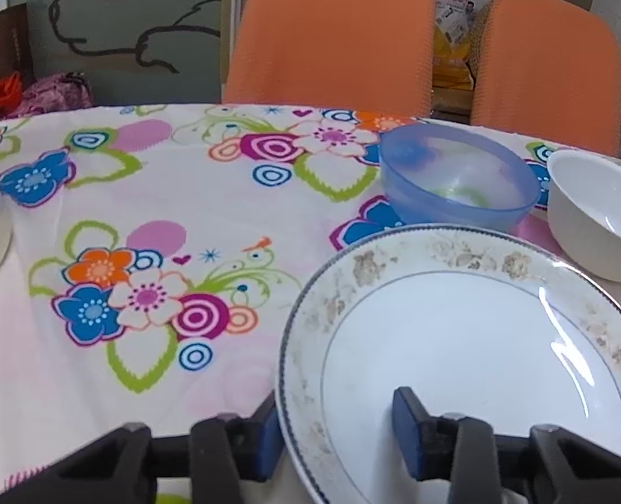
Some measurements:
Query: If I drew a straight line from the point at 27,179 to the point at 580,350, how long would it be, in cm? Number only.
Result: 38.4
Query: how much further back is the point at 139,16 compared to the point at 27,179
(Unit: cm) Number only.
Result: 85.6
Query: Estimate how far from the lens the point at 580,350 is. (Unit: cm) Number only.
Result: 17.0
